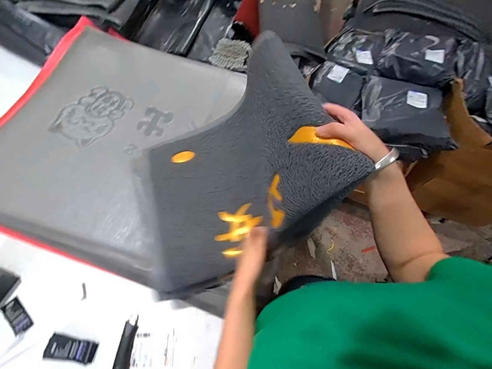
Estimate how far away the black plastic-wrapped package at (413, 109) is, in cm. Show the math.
Edge pixels: (361, 109), (448, 126)
Physical span ≈ 40.0 cm
Span in the image = √((448 − 361)² + (126 − 109)²) = 89 px
Focal length ≈ 220 px
Distance from the camera = focal length × physical span / span in the image = 220 × 40.0 / 89 = 98.9 cm
